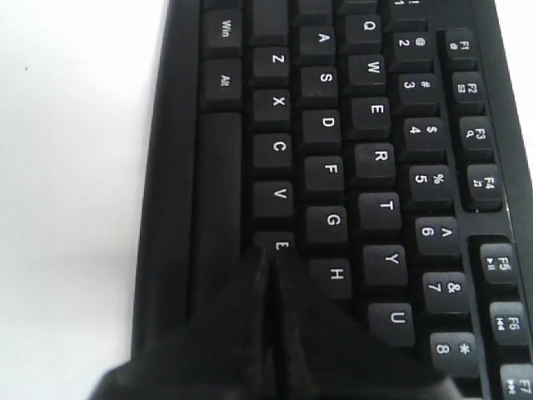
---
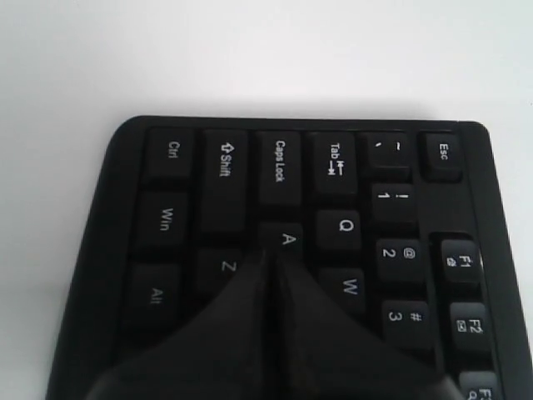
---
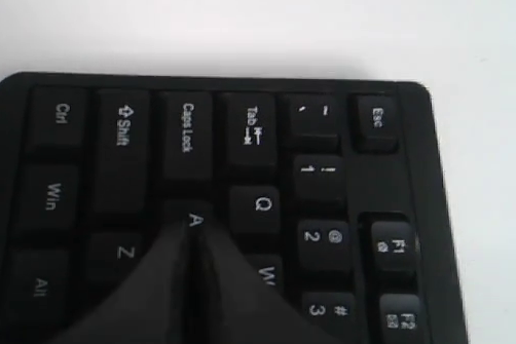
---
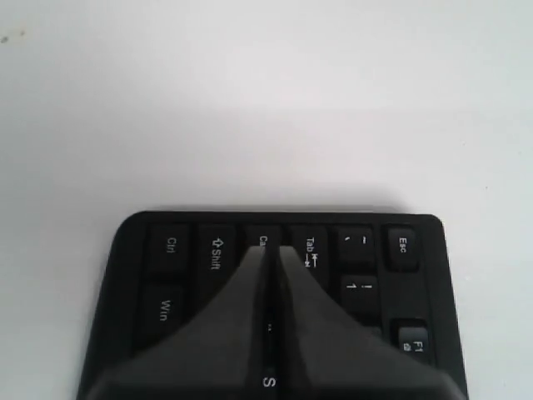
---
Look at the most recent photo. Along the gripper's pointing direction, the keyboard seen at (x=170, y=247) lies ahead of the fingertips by two inches.
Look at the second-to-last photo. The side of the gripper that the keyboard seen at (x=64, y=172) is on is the left.
